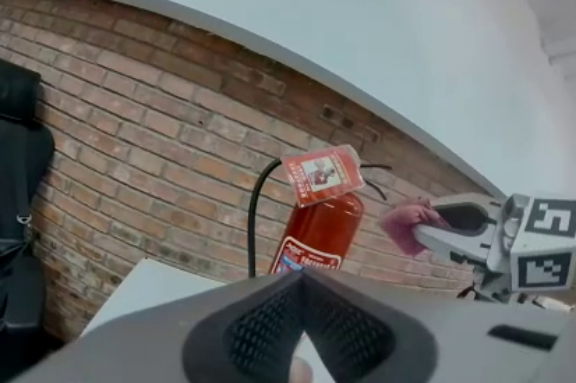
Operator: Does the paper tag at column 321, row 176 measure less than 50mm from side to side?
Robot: No.
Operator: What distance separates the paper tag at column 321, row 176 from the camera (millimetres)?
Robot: 354mm.
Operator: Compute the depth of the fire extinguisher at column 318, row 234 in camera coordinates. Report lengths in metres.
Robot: 0.35m.
